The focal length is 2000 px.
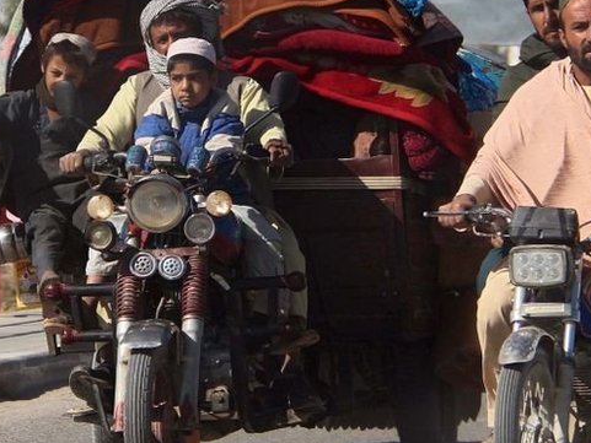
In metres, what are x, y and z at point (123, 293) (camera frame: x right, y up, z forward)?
(-0.57, -0.24, 6.68)

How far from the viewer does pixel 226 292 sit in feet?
22.7

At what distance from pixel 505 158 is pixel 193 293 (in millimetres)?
1129

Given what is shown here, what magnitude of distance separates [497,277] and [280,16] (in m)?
2.08

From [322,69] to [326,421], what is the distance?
1.42 meters

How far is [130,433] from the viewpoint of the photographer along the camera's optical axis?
6.40 meters

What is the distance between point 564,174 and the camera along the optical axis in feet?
20.6

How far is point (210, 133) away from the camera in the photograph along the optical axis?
7.04 meters

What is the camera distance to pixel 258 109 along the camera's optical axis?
7303mm

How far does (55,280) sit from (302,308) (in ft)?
2.86

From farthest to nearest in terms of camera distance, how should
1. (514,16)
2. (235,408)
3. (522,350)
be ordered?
(514,16) → (235,408) → (522,350)

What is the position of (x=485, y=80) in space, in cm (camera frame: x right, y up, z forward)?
(82, 61, 857)

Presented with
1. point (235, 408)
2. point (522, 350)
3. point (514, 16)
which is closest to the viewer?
point (522, 350)

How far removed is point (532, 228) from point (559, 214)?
87 millimetres

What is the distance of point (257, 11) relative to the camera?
7741mm

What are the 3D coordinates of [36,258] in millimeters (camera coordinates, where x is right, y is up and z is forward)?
(-953, -135, 7404)

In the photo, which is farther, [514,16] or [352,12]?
[514,16]

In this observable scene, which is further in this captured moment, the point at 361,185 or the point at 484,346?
the point at 361,185

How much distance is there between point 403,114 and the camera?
742cm

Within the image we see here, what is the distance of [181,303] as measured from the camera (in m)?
6.70

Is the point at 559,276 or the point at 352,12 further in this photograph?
the point at 352,12

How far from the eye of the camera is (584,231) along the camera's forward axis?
624 cm

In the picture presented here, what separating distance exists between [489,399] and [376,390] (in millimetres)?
1704
